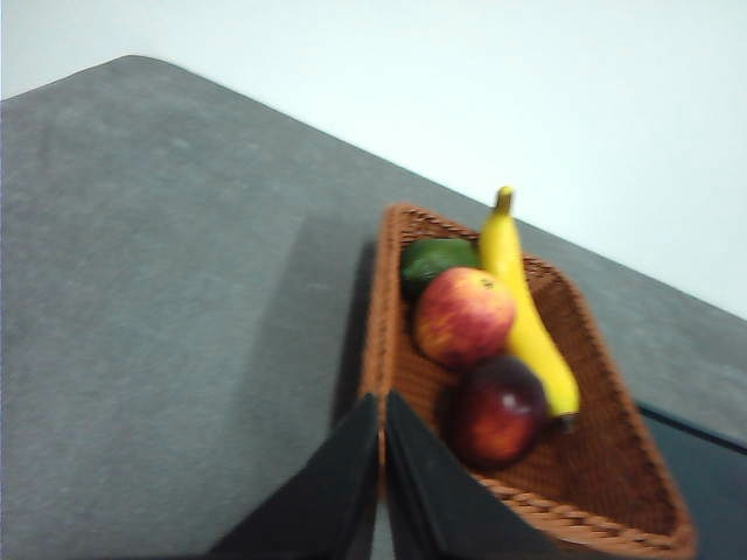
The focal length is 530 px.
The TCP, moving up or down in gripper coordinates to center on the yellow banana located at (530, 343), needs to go 11 cm down.
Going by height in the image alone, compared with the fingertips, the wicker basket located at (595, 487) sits lower.
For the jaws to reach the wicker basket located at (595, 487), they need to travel 13 cm right, 17 cm down and 16 cm forward.
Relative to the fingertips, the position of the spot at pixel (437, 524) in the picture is lower.
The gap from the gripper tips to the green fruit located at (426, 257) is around 31 cm.
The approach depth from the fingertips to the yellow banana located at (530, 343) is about 25 cm.
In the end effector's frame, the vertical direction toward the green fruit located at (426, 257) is down.
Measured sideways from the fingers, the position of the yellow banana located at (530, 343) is 11 cm right.
